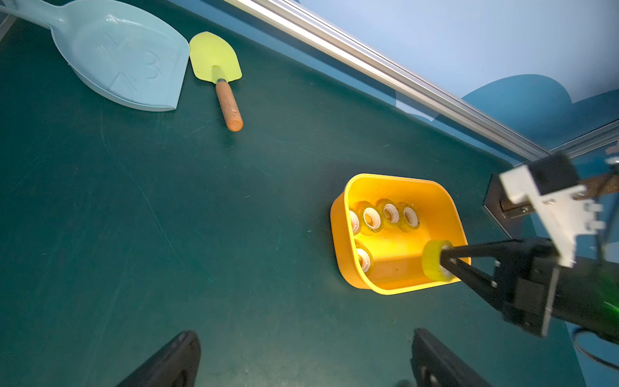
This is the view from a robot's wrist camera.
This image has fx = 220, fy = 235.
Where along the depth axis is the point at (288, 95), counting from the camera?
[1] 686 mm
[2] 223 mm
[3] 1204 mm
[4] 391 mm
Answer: [4] 391 mm
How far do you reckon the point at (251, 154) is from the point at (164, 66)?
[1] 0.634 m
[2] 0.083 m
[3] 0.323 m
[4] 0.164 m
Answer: [4] 0.164 m
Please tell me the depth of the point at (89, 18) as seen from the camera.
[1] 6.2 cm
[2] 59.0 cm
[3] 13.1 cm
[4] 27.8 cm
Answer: [4] 27.8 cm
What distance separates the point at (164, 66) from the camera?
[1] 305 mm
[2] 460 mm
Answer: [1] 305 mm
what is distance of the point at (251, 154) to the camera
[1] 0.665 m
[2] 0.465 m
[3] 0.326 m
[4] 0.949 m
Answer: [3] 0.326 m
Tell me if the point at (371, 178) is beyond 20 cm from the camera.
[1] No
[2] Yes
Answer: [2] Yes
